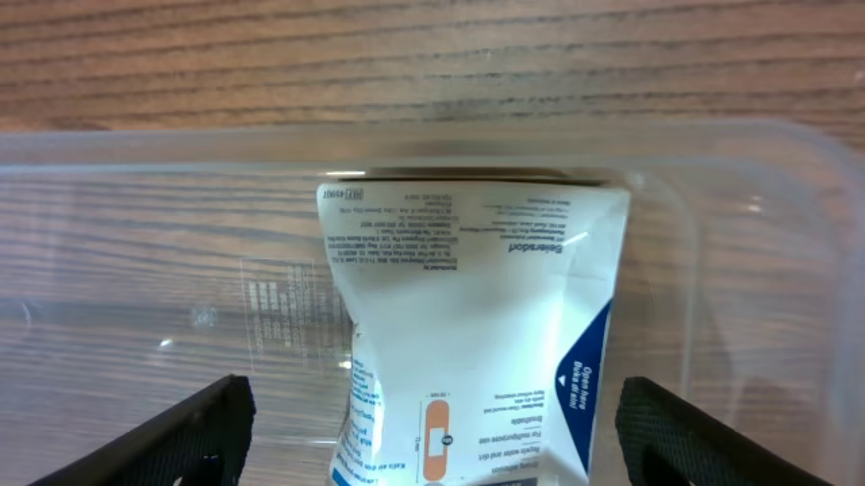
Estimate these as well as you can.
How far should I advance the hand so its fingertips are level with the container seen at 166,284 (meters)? 0.081
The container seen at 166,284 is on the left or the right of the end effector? left
